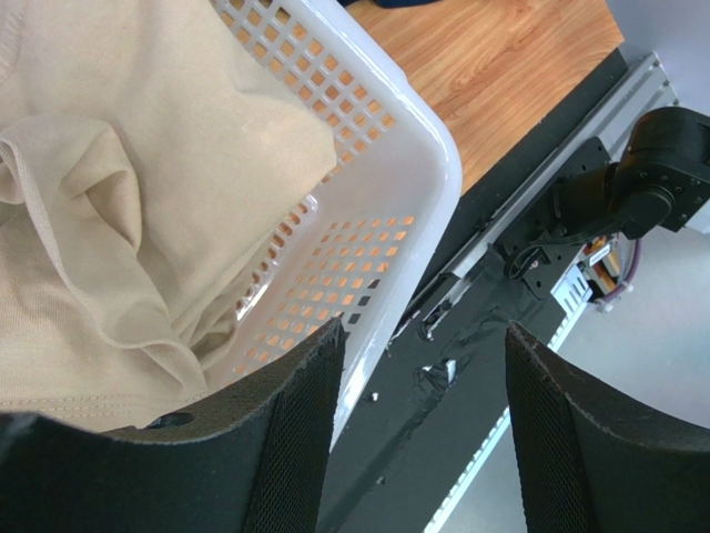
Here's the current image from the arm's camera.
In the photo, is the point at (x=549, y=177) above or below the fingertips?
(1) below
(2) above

2

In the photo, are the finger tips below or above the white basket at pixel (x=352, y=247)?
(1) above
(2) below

2

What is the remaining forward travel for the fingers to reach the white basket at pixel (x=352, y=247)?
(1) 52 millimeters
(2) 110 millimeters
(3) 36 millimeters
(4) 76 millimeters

2

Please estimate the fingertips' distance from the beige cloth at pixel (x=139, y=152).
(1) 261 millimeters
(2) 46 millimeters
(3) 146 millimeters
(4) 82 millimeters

3

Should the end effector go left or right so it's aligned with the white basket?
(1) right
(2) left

2

